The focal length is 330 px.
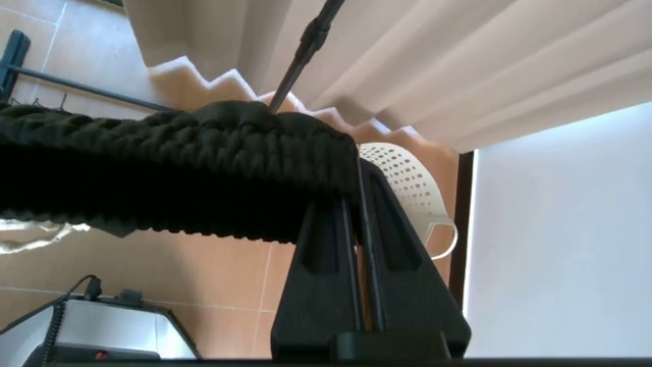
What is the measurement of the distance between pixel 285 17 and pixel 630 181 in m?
1.05

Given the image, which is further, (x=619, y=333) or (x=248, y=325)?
(x=248, y=325)

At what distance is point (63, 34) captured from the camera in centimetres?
108.3

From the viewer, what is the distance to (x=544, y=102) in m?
1.04

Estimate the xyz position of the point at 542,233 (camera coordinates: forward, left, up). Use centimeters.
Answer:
(115.6, -75.7, -17.0)

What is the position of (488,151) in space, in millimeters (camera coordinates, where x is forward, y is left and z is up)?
(1435, -704, 147)

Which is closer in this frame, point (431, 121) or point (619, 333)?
point (619, 333)

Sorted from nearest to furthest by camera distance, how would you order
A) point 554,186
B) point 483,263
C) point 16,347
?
point 16,347, point 554,186, point 483,263

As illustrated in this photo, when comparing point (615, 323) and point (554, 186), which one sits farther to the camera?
point (554, 186)

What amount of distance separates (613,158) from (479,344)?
32.42 inches

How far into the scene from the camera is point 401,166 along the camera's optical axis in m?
1.21

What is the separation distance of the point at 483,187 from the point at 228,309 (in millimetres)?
1137

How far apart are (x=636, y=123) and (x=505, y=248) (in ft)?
1.87

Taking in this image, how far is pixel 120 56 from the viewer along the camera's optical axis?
113.5 centimetres

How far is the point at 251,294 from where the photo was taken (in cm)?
118.2

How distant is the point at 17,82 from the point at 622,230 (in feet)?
6.15

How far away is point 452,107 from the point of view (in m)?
1.18

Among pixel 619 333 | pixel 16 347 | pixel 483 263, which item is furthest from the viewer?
pixel 483 263

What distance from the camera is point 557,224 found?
1112 mm

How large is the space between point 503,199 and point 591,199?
317 mm

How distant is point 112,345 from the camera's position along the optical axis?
80.5 centimetres

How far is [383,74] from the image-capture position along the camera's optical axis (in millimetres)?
1038

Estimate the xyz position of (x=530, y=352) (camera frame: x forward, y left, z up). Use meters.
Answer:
(1.125, -0.696, -0.569)
